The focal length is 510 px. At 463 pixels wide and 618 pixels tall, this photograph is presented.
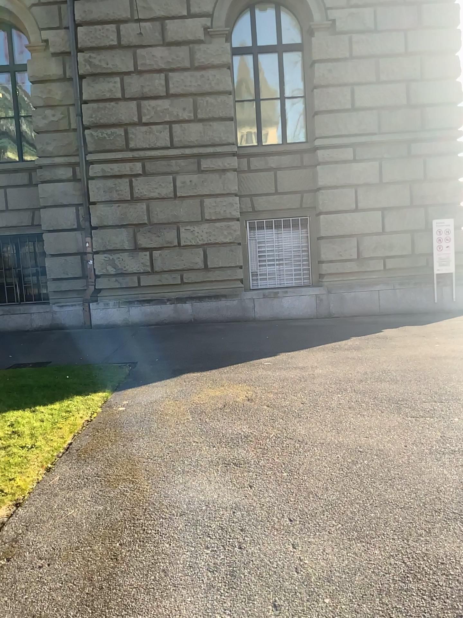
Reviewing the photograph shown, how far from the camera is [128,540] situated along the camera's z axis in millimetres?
2604

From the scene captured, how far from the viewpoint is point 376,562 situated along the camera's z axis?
2.34 meters

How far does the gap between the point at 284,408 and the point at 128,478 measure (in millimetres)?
1792

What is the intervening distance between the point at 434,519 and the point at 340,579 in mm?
729

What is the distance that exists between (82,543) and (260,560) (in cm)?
92

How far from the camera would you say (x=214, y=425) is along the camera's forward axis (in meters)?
4.32

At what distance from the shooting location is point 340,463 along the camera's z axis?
339cm

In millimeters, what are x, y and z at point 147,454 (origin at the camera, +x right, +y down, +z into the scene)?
(-607, 1104, 3727)

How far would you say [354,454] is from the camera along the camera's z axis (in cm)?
353

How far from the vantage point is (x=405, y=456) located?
3.45m

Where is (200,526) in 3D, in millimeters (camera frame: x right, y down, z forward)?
(-160, 1181, 2699)

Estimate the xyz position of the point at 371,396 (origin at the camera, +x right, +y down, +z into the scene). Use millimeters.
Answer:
(1333, 886, 4840)

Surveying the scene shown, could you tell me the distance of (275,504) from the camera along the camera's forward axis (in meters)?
2.88

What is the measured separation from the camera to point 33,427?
4.36 m

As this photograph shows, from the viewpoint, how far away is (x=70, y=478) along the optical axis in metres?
3.36
